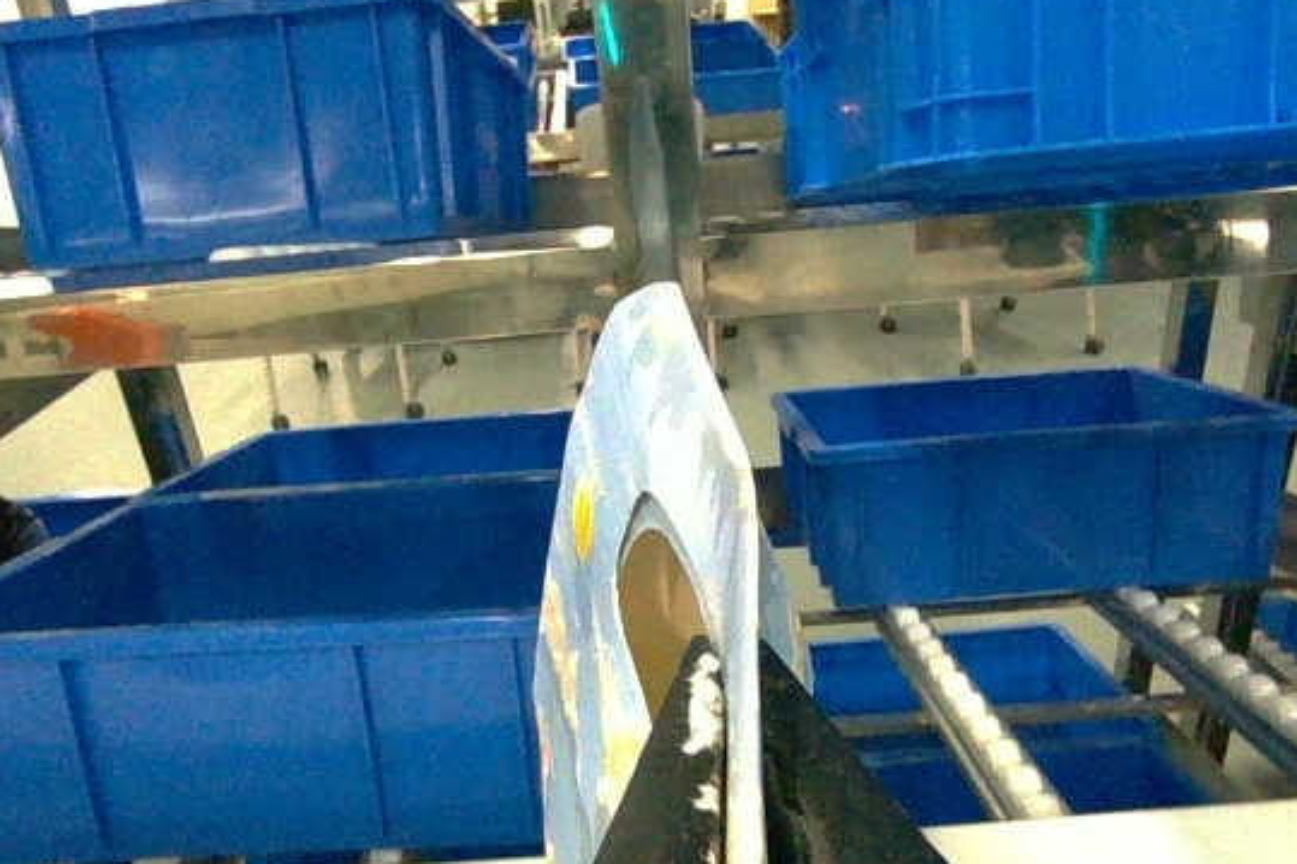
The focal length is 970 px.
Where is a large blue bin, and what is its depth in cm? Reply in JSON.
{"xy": [172, 131], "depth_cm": 69.5}
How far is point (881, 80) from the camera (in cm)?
44.8
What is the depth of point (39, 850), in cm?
64.1
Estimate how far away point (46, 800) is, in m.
0.63
